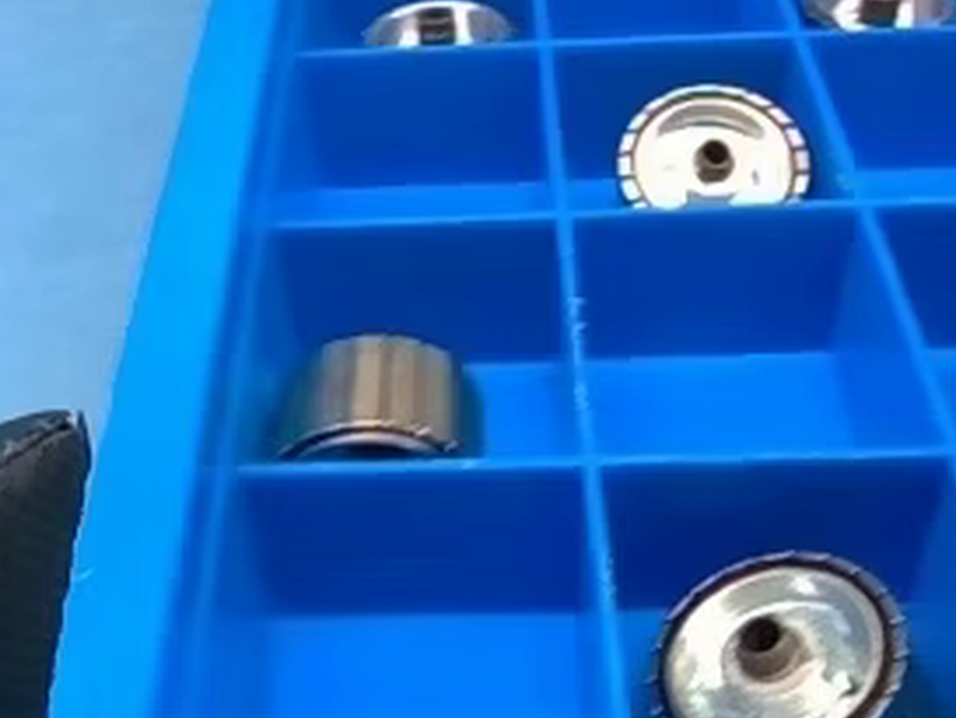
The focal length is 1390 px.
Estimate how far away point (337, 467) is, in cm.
19.9
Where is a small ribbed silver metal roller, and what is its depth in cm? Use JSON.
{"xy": [379, 397], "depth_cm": 21.8}
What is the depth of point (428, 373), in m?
0.224
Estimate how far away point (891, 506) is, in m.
0.198
